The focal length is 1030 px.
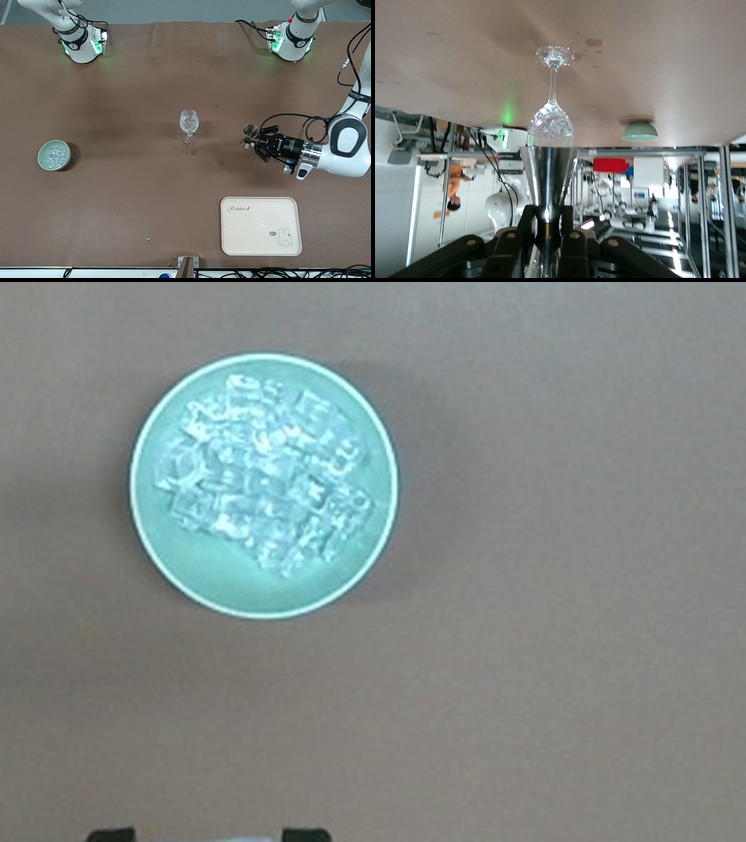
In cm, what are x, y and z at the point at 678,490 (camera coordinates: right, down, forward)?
(16.7, -4.0, 58.4)

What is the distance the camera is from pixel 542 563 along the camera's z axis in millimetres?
587

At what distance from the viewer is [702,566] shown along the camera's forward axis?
595mm

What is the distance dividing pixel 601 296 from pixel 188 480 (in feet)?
0.793

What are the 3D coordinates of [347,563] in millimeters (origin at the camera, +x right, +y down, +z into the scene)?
(-14, 0, 536)

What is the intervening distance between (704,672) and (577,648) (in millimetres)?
75

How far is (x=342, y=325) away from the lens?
1.809 ft

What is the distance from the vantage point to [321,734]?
0.599 meters

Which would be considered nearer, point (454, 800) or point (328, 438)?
point (328, 438)

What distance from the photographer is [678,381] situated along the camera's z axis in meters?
0.572

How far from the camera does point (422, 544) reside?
1.902 ft

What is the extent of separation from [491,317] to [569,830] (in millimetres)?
299

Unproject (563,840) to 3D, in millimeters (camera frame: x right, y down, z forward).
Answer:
(110, 162, 624)

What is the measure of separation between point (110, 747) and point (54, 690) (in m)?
0.046

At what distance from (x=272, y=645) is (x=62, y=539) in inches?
5.22

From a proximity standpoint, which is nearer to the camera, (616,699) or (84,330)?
(84,330)

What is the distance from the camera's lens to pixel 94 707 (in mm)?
586

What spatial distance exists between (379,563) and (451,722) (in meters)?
0.103

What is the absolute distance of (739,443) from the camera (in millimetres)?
582

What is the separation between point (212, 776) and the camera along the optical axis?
1.967 feet

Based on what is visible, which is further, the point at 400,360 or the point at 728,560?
the point at 728,560
